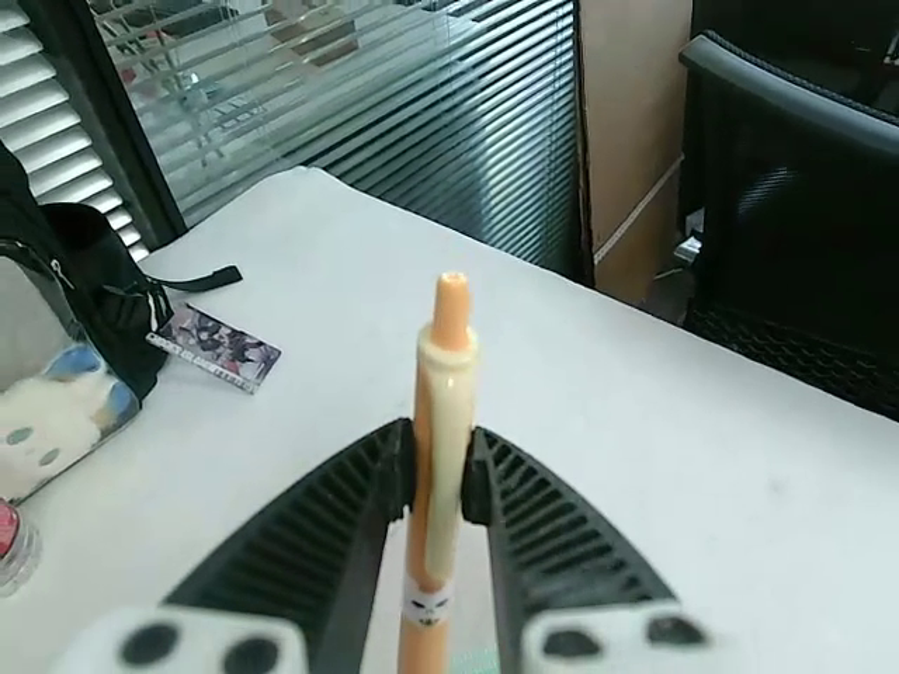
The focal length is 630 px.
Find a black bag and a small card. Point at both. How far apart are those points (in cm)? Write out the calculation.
Black bag: pixel (70, 281), depth ≈ 44.8 cm
Small card: pixel (215, 344), depth ≈ 53.9 cm
Difference in the image plane ≈ 8.0 cm
Depth difference = 53.9 − 44.8 = 9.1 cm
Total distance = √(difference in the image plane² + depth difference²) = √(8.0² + 9.1²) = 12.1 cm
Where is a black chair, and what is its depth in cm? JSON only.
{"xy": [801, 226], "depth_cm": 56.1}
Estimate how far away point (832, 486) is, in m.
0.438
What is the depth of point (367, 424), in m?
0.504
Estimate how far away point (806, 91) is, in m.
0.442
